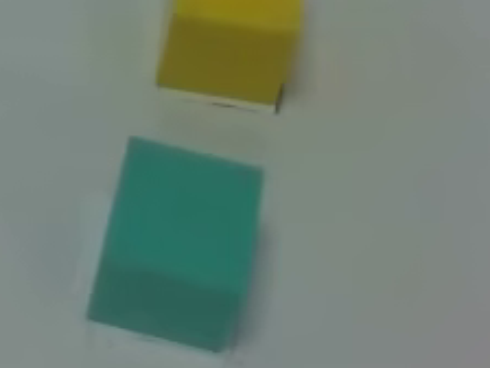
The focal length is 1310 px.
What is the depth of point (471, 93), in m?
0.45
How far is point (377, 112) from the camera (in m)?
0.44
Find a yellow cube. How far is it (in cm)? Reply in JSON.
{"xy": [237, 9], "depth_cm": 40.8}
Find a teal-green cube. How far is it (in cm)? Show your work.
Position in the image: (176, 242)
Edges: (158, 339), (205, 154)
Span in pixels = √((205 − 158)² + (339 − 154)²) = 191 px
Real span ≈ 5.4 cm
Depth = focal length × real span ÷ span in pixels = 1310 × 5.4 ÷ 191 = 37.0 cm
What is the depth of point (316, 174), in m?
0.42
